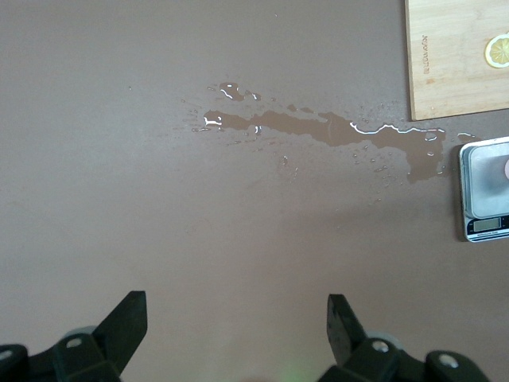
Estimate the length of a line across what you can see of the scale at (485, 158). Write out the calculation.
True span: about 20.3 cm
Edges: (483, 141), (483, 240)
Span in pixels = 240 - 141 = 99 px
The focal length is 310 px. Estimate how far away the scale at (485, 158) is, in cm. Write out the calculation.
Distance = focal length * true span / span in pixels = 310 * 20.3 / 99 = 63.6 cm
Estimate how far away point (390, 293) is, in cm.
66.6
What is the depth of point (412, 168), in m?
0.625
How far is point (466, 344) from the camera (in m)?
0.684
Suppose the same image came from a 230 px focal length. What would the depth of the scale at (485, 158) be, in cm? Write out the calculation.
Distance = focal length * true span / span in pixels = 230 * 20.3 / 99 = 47.2 cm
